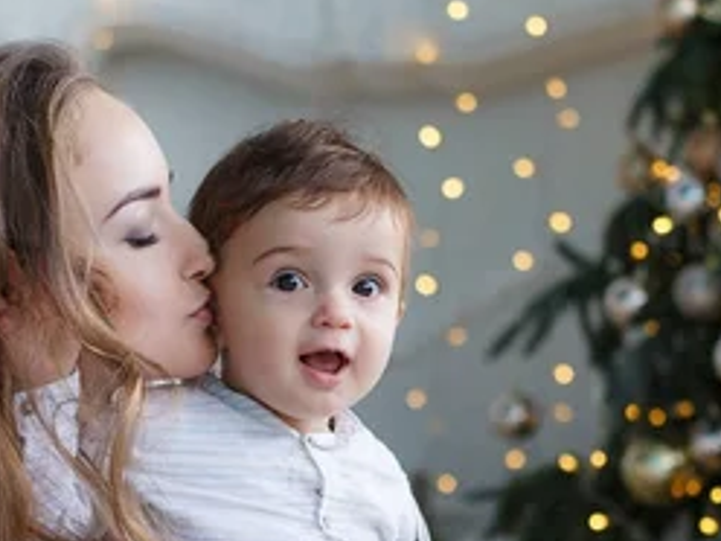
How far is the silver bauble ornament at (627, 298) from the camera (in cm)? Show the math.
Edges: (625, 276), (625, 326)
Physical span ≈ 6.6 cm
Span in the image = 326 - 276 = 50 px
Focal length ≈ 2500 px
Distance = focal length · physical span / span in the image = 2500 · 6.6 / 50 = 330.0 cm
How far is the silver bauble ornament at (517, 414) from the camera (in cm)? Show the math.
Edges: (492, 416), (541, 416)
Physical span ≈ 7.2 cm
Span in the image = 541 - 492 = 49 px
Distance = focal length · physical span / span in the image = 2500 · 7.2 / 49 = 367.3 cm
